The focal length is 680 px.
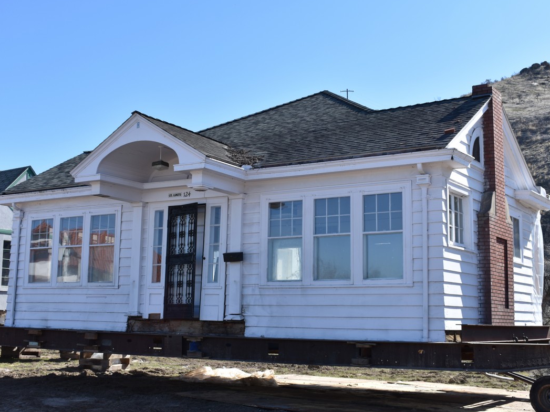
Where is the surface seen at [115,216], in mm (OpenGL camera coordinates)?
(-3562, -234, -15175)

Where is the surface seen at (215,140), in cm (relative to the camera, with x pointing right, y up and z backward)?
(-129, 142, -1485)

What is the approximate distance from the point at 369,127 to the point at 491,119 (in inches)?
97.7

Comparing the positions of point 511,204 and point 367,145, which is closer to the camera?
point 367,145

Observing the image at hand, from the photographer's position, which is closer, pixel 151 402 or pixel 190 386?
pixel 151 402

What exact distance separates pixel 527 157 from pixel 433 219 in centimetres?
3262

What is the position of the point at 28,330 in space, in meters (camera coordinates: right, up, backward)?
(-5.60, -2.82, -15.40)

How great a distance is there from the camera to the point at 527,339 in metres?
13.0

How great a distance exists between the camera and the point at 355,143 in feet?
42.2

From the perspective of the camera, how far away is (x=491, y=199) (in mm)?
13151

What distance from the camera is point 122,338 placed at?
1408 centimetres

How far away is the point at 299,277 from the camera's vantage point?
1256 cm

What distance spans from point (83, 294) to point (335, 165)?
685 cm

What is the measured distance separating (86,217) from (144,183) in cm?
198

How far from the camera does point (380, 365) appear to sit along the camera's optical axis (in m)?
11.1

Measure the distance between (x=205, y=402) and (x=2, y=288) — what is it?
14.8 meters

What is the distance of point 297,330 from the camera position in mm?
12348

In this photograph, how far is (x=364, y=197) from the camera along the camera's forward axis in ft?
39.3

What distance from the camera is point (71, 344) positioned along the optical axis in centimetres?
1476

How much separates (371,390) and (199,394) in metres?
3.56

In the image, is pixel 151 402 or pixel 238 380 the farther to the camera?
pixel 238 380
